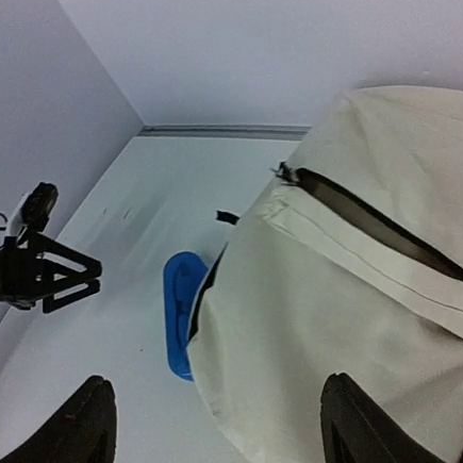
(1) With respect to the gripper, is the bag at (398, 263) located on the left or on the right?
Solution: right
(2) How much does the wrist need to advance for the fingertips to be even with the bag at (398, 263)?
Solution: about 12.0cm
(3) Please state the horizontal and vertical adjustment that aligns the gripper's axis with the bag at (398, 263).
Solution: 11.4cm to the right, 4.4cm down
